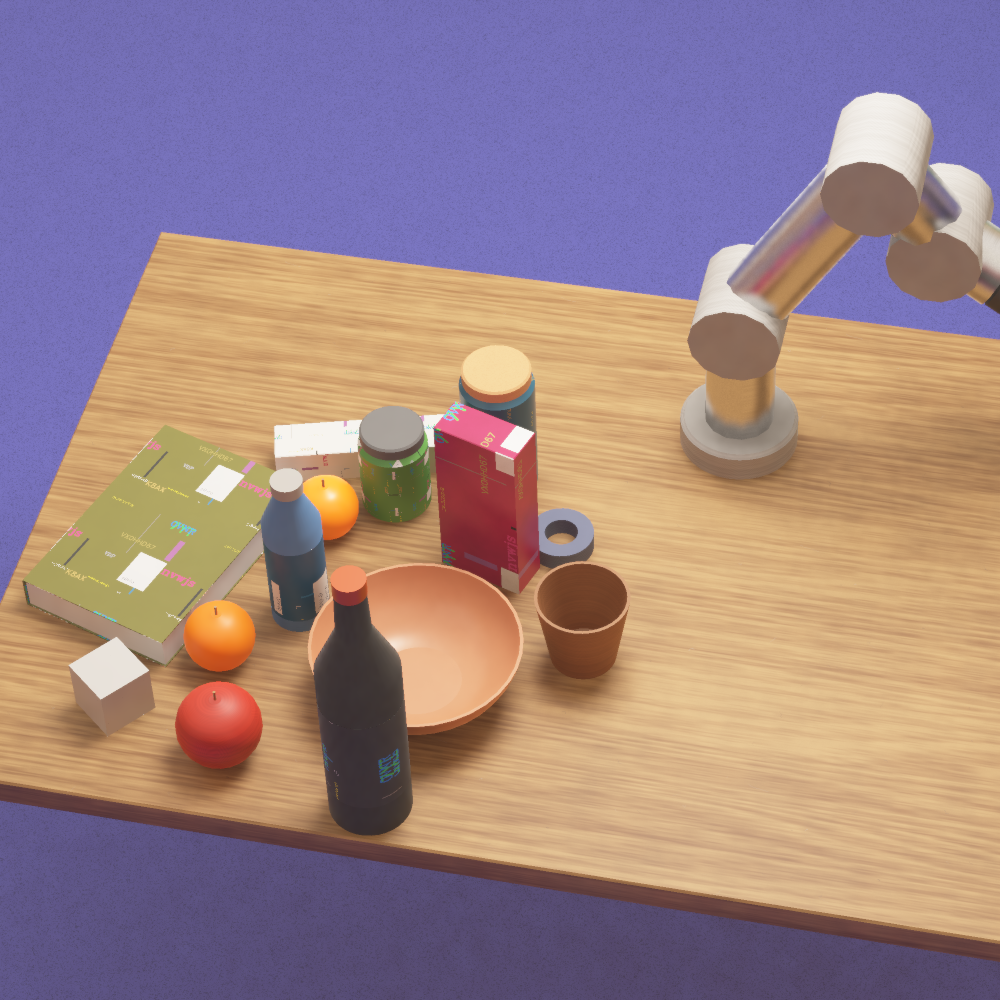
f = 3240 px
For pixel (457, 225) versus the jar @ (394, 464), closer to the camera is the jar @ (394, 464).
For the box @ (487, 497) versus pixel (478, 906), closer to the camera is the box @ (487, 497).
For pixel (685, 291) versus the bottle @ (293, 553), closer to the camera is the bottle @ (293, 553).
For pixel (435, 94) versus pixel (725, 325), closer to the camera is pixel (725, 325).
